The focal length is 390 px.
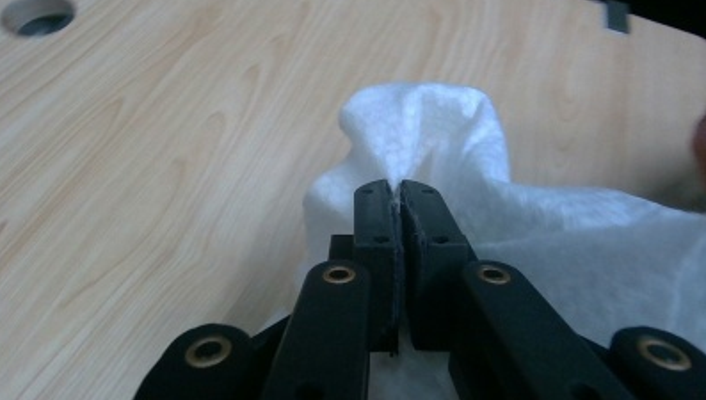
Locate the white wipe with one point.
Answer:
(550, 246)

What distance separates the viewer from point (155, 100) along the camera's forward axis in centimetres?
25.5

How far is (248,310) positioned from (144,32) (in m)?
0.22

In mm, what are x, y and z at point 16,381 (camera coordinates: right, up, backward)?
(-151, -82, -173)

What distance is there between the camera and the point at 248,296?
0.655 ft

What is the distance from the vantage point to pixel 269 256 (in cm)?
21.1

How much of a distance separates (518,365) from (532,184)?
0.22 meters

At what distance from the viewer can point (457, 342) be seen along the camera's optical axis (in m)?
0.08

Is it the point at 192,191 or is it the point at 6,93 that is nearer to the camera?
the point at 192,191

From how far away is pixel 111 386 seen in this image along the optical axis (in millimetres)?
175

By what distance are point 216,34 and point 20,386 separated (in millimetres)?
243

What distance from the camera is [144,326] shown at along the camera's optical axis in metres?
0.19

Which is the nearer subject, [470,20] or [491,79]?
[491,79]

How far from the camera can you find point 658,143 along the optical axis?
0.907 ft

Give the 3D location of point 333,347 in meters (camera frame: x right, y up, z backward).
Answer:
(-0.003, -0.021, -0.055)

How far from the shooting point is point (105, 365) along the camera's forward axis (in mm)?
179

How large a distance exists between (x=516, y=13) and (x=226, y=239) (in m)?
0.31

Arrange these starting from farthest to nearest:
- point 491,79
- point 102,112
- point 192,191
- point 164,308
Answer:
point 491,79 > point 102,112 > point 192,191 > point 164,308
